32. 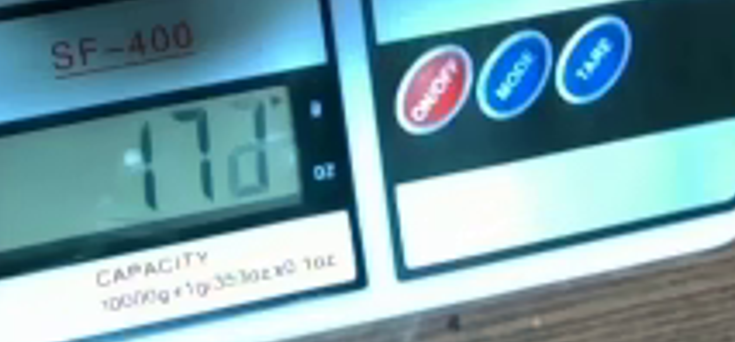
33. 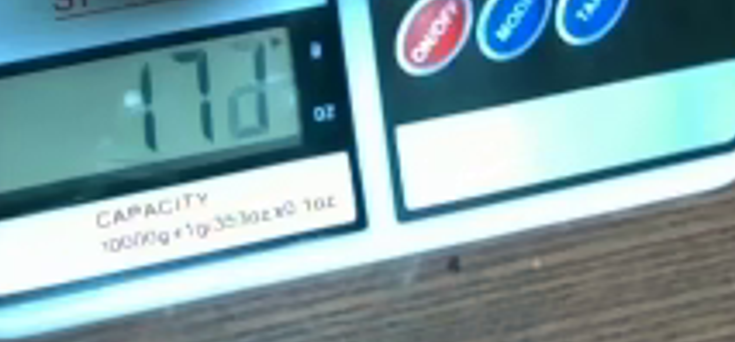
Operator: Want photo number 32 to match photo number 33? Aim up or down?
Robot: Down.
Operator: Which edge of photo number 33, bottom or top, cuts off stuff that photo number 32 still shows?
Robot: Top.
